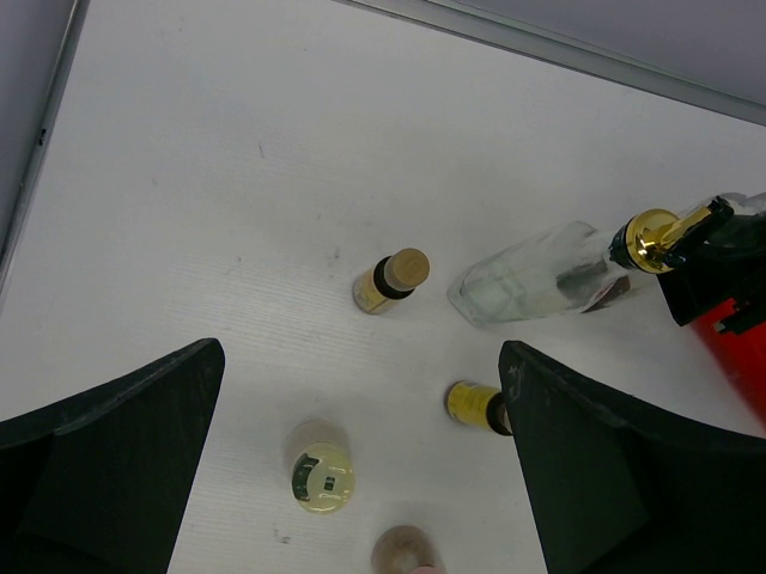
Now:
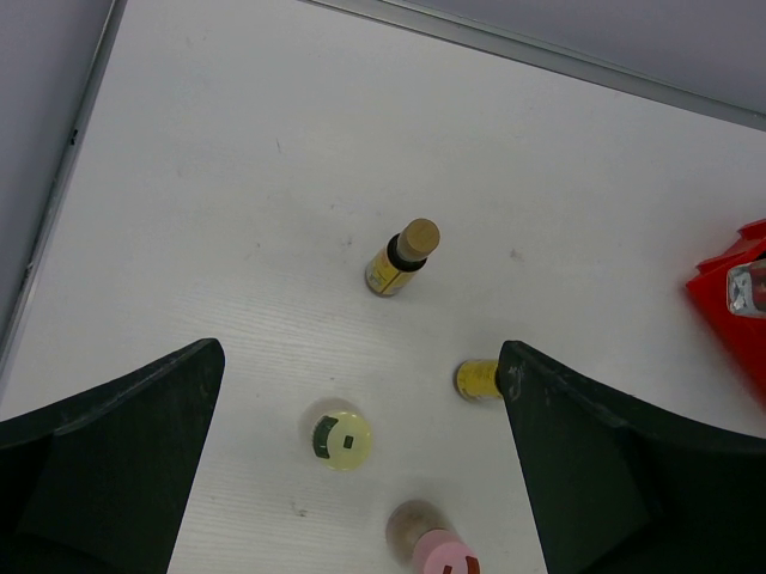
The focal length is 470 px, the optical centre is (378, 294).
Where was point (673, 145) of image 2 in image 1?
[685, 147]
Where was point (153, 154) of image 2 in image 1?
[126, 160]
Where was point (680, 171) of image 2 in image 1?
[692, 176]
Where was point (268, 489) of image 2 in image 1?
[250, 516]
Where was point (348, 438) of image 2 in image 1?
[329, 479]
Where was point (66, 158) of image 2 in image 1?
[33, 162]
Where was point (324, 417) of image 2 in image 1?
[305, 456]
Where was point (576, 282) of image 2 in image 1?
hidden
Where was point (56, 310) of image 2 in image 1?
[25, 330]
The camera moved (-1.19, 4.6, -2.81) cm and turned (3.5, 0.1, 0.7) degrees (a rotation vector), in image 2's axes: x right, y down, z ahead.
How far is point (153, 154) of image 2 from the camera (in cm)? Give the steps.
Match in image 1: (126, 160)
Lens distortion: small
Corrected for the turn = (126, 160) rotated by (-3.5, -0.1, -0.7) degrees = (127, 193)
Parallax in y = 193 - 154 = 39 px
Pixels from centre = 193 - 294 = -101 px
Depth = (focal length * move down - pixels from centre * move ahead) / parallax = (470 * 4.6 - (-101) * (-2.81)) / 39 = (2162 - 283.81) / 39 = 1878.19 / 39 = 48.2 cm
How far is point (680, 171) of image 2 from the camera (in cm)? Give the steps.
Match in image 1: (692, 176)
Lens distortion: small
Corrected for the turn = (692, 176) rotated by (-3.5, -0.1, -0.7) degrees = (685, 202)
Parallax in y = 202 - 171 = 31 px
Pixels from centre = 202 - 294 = -92 px
Depth = (focal length * move down - pixels from centre * move ahead) / parallax = (470 * 4.6 - (-92) * (-2.81)) / 31 = (2162 - 258.52) / 31 = 1903.48 / 31 = 61.4 cm
